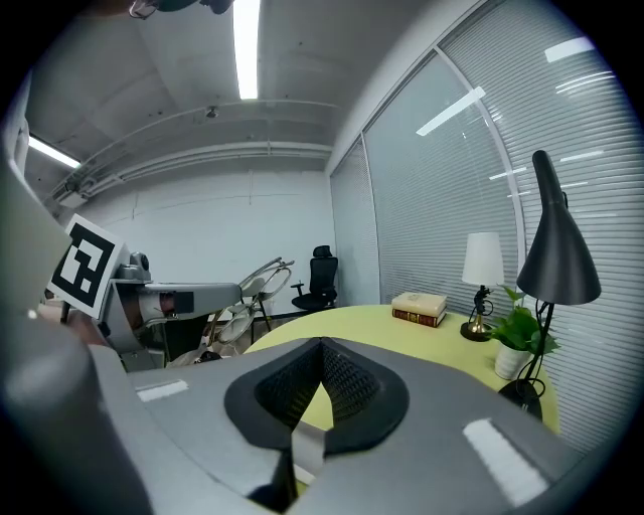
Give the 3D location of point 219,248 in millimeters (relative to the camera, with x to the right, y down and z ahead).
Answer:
(-1680, -141, 2205)

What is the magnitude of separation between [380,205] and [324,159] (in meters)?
1.848

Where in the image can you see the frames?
[254,299]

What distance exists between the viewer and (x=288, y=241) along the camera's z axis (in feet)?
8.094

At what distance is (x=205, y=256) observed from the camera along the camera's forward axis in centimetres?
214.2

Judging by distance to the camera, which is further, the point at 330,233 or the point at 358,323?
the point at 330,233

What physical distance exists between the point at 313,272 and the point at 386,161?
68.45 inches

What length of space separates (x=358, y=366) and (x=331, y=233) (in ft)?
8.533

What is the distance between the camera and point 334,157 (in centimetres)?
214.9

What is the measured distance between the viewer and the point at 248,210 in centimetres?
232.8

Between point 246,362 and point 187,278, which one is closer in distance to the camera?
point 246,362

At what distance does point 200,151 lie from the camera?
1.616 m

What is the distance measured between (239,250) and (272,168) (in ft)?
5.138

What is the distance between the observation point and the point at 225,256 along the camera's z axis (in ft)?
7.313

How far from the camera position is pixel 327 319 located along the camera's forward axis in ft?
2.480

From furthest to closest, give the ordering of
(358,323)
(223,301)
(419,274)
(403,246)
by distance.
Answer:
(403,246), (419,274), (358,323), (223,301)

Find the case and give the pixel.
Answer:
(307, 447)

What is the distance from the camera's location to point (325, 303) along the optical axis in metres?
1.982

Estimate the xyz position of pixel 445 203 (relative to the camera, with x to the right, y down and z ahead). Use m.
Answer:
(0.719, -0.317, 0.721)
